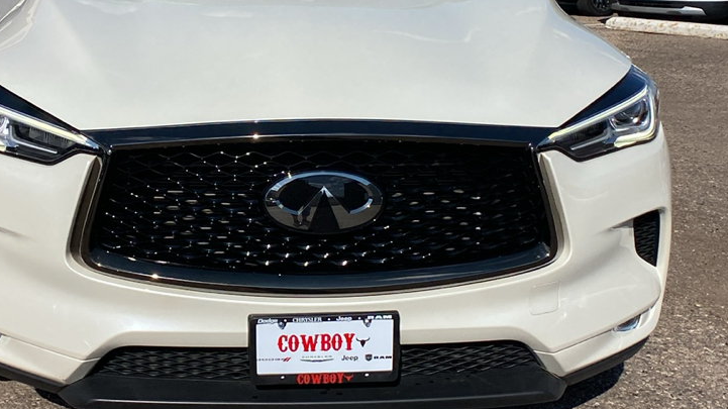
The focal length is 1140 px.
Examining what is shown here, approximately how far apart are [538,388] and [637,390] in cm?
106

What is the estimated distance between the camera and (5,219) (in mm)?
2663

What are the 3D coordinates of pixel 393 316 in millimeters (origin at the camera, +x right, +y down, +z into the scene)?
(67, 262, 2665)

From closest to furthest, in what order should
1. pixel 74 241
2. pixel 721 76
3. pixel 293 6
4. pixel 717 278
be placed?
pixel 74 241 < pixel 293 6 < pixel 717 278 < pixel 721 76

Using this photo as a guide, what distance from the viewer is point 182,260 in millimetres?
2650

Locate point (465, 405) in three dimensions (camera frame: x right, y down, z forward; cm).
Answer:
(25, 49, 279)

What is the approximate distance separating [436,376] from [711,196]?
3.97 meters

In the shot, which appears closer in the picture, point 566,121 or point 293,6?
point 566,121

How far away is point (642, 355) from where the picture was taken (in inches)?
160

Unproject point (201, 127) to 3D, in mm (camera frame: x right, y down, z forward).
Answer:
(-368, -173, 2554)

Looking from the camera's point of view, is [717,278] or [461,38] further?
[717,278]

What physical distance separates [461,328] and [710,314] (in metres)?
2.10

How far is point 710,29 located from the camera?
14.3 meters

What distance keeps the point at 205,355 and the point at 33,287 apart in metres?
0.44

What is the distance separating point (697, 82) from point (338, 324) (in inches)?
345

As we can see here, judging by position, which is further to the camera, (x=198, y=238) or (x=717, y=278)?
(x=717, y=278)

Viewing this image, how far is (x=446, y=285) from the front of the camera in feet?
8.84

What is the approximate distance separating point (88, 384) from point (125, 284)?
0.94 feet

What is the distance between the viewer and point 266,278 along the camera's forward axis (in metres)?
2.64

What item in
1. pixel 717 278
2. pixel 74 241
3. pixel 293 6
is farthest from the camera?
pixel 717 278

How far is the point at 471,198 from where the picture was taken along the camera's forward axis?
8.88ft

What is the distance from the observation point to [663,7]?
15.0 meters

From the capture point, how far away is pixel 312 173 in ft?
8.52
